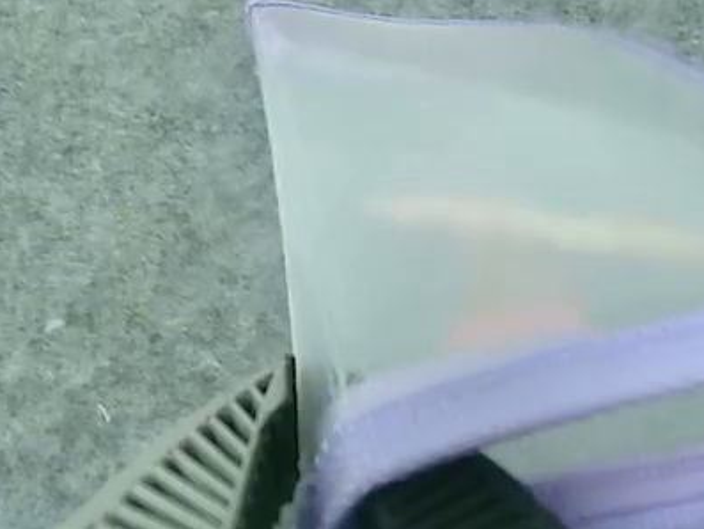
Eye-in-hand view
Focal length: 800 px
Input: Figure out whether the surface at (x=54, y=513) or the surface at (x=405, y=0) is nearer the camera. Use a full sentence.
Output: In the depth comparison of the surface at (x=405, y=0) and the surface at (x=54, y=513), the closer one is the surface at (x=54, y=513).
Input: Figure out whether the surface at (x=247, y=41) or the surface at (x=164, y=270) is nearer the camera. Use a full sentence.
Output: In the depth comparison of the surface at (x=164, y=270) and the surface at (x=247, y=41), the closer one is the surface at (x=164, y=270).
Input: Figure out whether the surface at (x=568, y=13) or the surface at (x=534, y=183) is nearer the camera. Use a full sentence.
Output: In the depth comparison of the surface at (x=534, y=183) and the surface at (x=568, y=13), the closer one is the surface at (x=534, y=183).
Input: Estimate the distance that separates the surface at (x=204, y=57) and the surface at (x=405, y=0). Use a full sentence.
Output: The direct distance between the surface at (x=204, y=57) and the surface at (x=405, y=0) works out to 6.7 centimetres.
Input: How far is the surface at (x=204, y=57) from me, looking through this camera? Use a full sentence.
Output: The picture puts the surface at (x=204, y=57) at a depth of 23.8 centimetres.
Input: Estimate, in the real 3D scene, the distance from the surface at (x=164, y=270) to the surface at (x=568, y=13). Use a full sentence.
Output: The surface at (x=568, y=13) lies at a distance from the surface at (x=164, y=270) of about 16.1 centimetres.
Input: Please determine how far apart the surface at (x=534, y=183) and the surface at (x=247, y=41) are. Use a full sentence.
Output: The straight-line distance between the surface at (x=534, y=183) and the surface at (x=247, y=41) is 9.6 centimetres.
